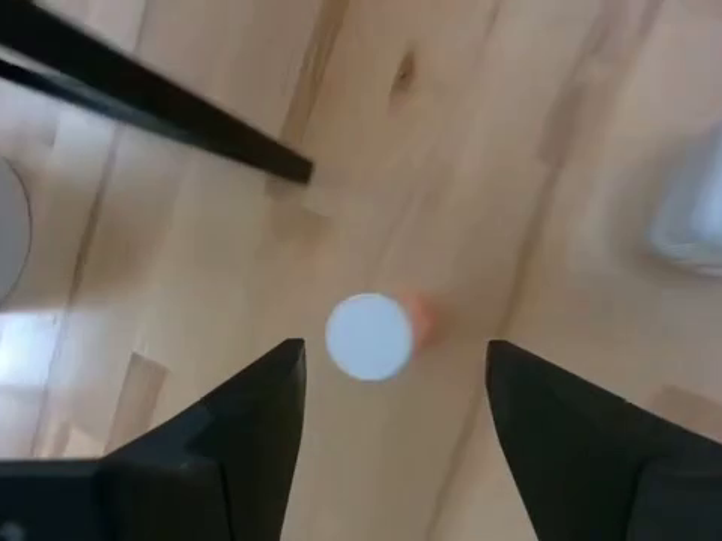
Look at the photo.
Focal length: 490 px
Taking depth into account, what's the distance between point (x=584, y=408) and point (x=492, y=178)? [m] About 0.134 meters.
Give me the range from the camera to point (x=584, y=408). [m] About 0.072 meters.
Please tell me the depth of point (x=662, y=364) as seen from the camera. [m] About 0.174 meters.
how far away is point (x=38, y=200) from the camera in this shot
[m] About 0.261 meters.
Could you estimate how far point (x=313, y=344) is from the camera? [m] About 0.213 meters.
